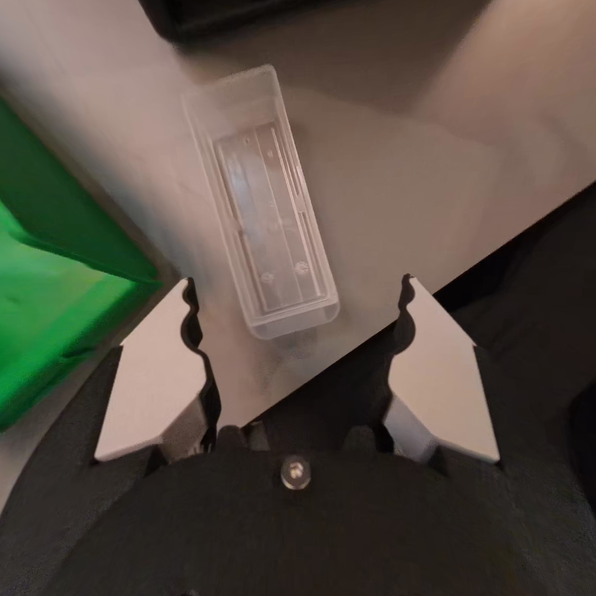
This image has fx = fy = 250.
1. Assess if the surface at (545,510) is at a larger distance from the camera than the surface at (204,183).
no
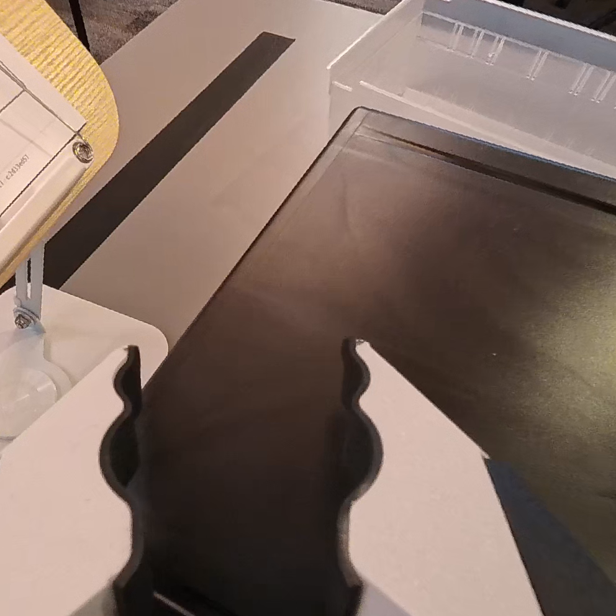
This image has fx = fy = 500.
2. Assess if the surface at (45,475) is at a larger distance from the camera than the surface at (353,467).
no
